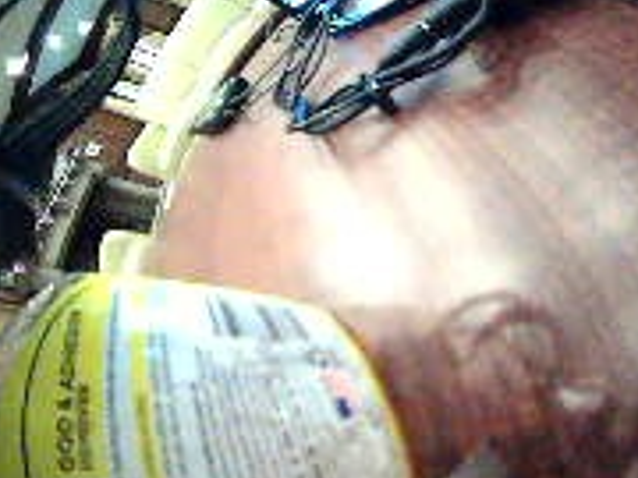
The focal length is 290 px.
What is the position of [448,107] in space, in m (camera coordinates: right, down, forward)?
(0.055, -0.059, 0.111)

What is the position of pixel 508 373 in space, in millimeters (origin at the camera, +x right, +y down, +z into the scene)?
(59, 38, 69)

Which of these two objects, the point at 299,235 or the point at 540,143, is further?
the point at 299,235

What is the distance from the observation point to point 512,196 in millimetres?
84

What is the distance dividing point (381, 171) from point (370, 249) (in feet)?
0.120

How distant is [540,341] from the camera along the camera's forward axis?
2.57 inches

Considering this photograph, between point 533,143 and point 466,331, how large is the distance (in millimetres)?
71

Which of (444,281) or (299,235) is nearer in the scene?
(444,281)

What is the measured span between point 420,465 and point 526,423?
4.2 cm

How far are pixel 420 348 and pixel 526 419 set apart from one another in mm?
45

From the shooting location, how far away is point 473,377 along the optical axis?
0.077 meters

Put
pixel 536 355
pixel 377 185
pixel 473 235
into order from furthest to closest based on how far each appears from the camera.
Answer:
pixel 377 185, pixel 473 235, pixel 536 355

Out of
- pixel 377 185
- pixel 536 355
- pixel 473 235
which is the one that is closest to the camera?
pixel 536 355

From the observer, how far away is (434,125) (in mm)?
115

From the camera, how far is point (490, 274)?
0.084m

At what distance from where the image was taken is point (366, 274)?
121 millimetres

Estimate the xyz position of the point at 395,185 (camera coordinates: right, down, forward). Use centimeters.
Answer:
(3.2, -2.4, 12.2)

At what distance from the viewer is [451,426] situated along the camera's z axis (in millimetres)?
76

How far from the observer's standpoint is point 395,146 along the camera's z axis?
0.128 meters

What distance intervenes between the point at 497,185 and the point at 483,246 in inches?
0.89

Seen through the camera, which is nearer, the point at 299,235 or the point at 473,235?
the point at 473,235

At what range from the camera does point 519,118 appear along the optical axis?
0.288 ft
